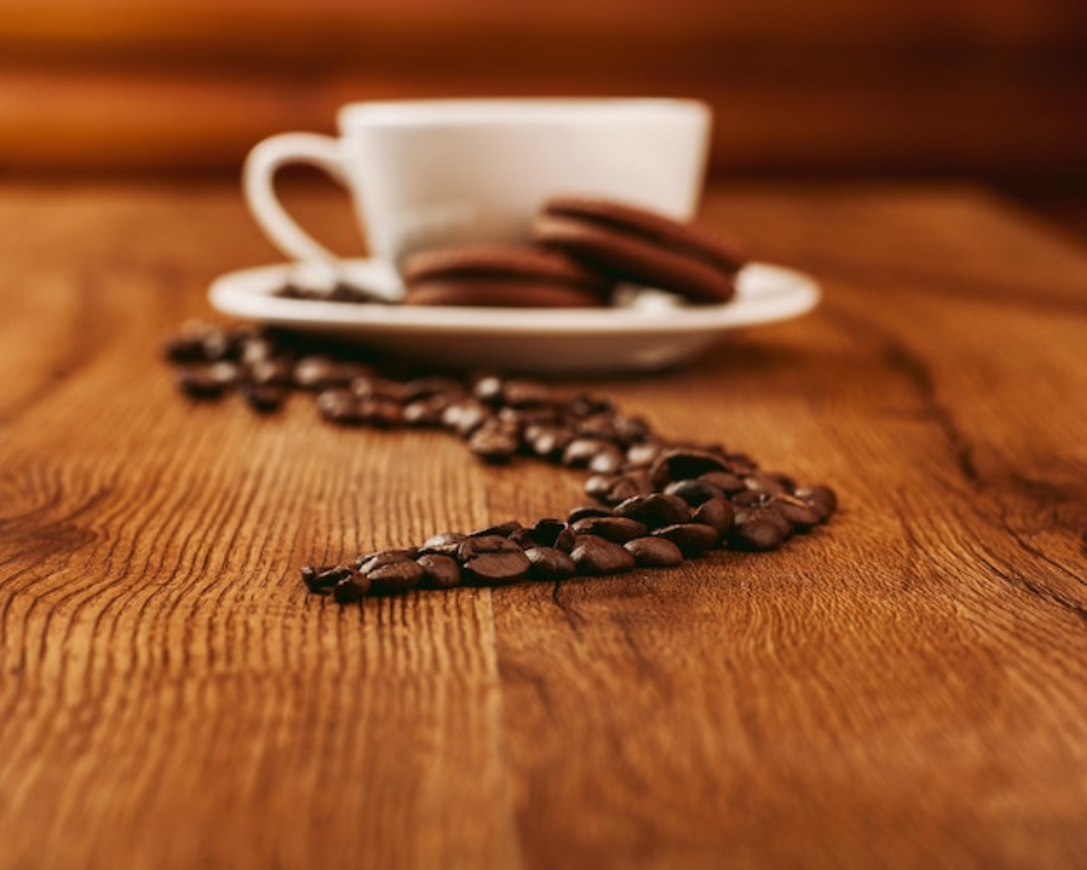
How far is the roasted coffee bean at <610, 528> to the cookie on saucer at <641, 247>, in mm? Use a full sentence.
The roasted coffee bean at <610, 528> and the cookie on saucer at <641, 247> are 138 mm apart.
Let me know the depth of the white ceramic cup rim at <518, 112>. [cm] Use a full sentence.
Measured from the camera, the white ceramic cup rim at <518, 112> is 58.5 cm away.
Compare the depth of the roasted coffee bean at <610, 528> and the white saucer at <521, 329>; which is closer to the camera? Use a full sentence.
Of the roasted coffee bean at <610, 528> and the white saucer at <521, 329>, the lower depth value goes to the roasted coffee bean.
